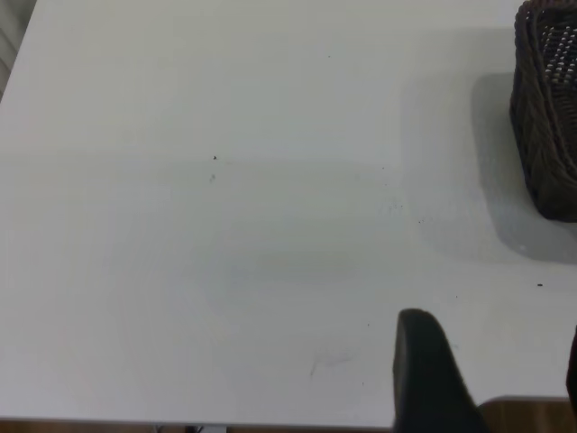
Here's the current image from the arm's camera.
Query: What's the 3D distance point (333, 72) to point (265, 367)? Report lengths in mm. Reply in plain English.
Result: Point (333, 72) and point (265, 367) are 298 mm apart.
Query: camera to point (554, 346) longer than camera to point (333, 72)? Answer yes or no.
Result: no
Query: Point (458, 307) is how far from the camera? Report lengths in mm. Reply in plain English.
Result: From the lens, point (458, 307) is about 442 mm away.
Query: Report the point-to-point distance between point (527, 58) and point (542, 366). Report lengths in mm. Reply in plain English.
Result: A straight line from point (527, 58) to point (542, 366) would be 237 mm long.
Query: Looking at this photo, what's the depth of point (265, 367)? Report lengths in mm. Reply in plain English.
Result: The estimated depth of point (265, 367) from the camera is 420 mm.
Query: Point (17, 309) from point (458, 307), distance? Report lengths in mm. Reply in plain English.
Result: The straight-line distance between point (17, 309) and point (458, 307) is 350 mm.
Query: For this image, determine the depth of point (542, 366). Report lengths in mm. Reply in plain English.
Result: The range from the camera to point (542, 366) is 420 mm.
